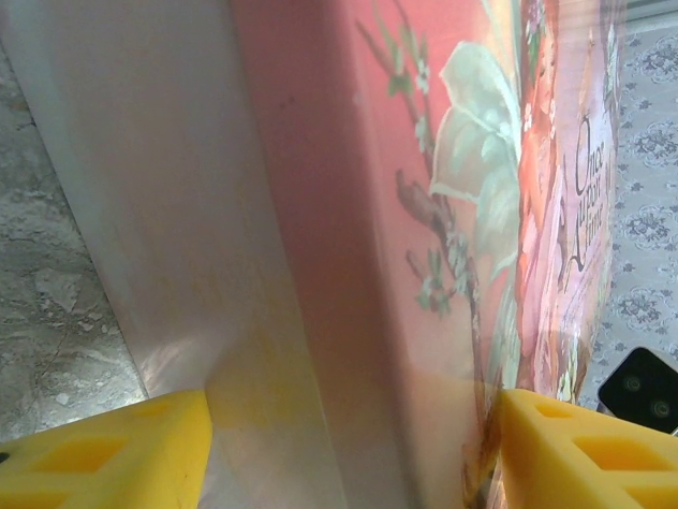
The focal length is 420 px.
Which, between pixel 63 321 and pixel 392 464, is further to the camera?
pixel 63 321

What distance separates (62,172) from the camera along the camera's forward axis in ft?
0.297

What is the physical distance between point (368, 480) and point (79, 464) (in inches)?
1.89

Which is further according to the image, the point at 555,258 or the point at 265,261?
the point at 555,258

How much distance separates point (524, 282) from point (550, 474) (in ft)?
0.140

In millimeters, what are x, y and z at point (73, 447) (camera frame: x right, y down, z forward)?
(-44, 32, 69)

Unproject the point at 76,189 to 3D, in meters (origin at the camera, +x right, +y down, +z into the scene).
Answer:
(-0.056, -0.014, 0.090)

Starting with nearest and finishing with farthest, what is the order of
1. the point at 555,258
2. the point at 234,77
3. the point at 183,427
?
1. the point at 234,77
2. the point at 183,427
3. the point at 555,258

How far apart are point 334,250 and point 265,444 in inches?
1.84

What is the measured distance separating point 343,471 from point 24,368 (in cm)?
7.4

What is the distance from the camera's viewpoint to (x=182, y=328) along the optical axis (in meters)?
0.084

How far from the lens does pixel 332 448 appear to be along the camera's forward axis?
0.069 meters

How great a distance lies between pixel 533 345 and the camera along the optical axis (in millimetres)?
108

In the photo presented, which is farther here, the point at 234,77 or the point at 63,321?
the point at 63,321

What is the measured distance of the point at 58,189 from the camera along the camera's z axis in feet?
0.309

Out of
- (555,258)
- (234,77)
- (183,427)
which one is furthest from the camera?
(555,258)

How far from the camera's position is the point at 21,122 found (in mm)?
88

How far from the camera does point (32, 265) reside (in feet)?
0.300

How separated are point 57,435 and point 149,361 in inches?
1.18

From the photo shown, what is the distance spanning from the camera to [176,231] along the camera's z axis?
0.074 metres

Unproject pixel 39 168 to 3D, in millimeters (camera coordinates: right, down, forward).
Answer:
(-65, -19, 91)

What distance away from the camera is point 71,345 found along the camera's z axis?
99 millimetres

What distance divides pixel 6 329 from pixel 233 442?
0.177ft
